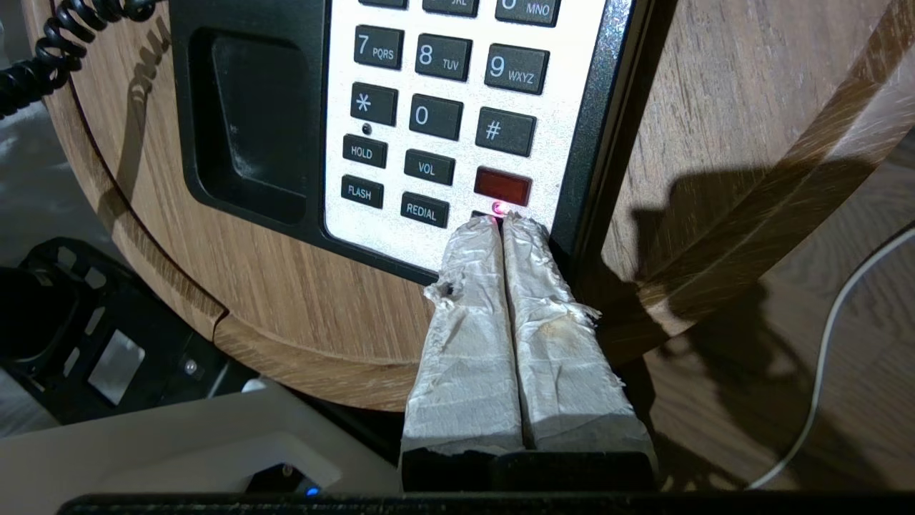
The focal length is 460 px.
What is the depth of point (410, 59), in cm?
12.4
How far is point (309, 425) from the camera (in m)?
0.353
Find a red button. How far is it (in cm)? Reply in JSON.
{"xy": [503, 185], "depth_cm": 12.3}
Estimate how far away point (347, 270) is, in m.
0.195
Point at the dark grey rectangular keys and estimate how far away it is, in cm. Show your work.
Location: (443, 57)
Edge pixels: (440, 77), (446, 36)
Apparent size = sqrt((446 - 440)^2 + (77 - 36)^2) = 41 px
True size: about 1.0 cm
Depth = focal length * true size / apparent size = 460 * 1.0 / 41 = 11.2 cm
